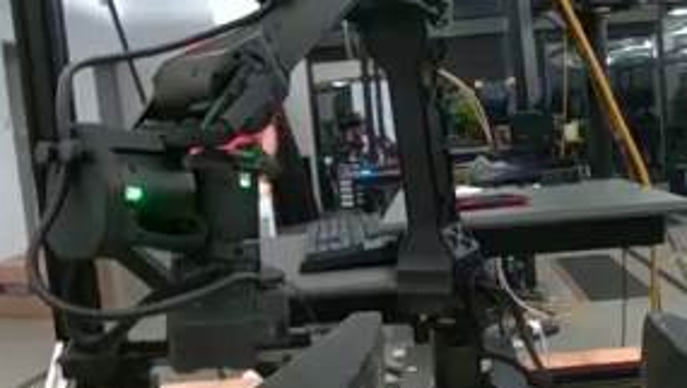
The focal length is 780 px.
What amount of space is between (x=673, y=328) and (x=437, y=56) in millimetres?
617

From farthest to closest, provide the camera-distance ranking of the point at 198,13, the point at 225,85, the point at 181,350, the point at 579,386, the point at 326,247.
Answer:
the point at 198,13 > the point at 326,247 > the point at 579,386 > the point at 225,85 > the point at 181,350

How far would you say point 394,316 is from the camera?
3.370 ft

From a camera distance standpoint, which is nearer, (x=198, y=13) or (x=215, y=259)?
(x=215, y=259)

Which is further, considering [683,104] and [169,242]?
[683,104]

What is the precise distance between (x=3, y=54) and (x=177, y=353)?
18.060 ft

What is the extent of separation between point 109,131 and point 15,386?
3.642m

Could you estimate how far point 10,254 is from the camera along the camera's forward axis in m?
5.382

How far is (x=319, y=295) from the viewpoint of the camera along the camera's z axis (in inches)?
41.99

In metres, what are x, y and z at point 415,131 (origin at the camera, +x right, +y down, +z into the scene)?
(0.068, -0.056, 0.710)

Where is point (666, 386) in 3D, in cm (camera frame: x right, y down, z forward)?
(4.0, 2.4, 9.2)

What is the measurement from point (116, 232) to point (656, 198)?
0.847 m

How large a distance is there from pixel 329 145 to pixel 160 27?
5.200ft

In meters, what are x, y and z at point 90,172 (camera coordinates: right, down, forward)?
(-0.133, -0.011, 0.442)

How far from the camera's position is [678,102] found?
4.826 meters

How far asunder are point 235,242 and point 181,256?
3.2 cm

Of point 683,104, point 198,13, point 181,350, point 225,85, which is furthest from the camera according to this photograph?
point 198,13

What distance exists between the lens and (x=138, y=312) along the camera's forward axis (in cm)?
46.4

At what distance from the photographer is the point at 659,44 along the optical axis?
478.2 centimetres

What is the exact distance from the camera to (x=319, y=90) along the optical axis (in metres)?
4.519

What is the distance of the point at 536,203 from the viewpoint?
1.162 m

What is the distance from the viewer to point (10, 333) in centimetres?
483.2

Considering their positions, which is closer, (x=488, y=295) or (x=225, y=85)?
(x=225, y=85)
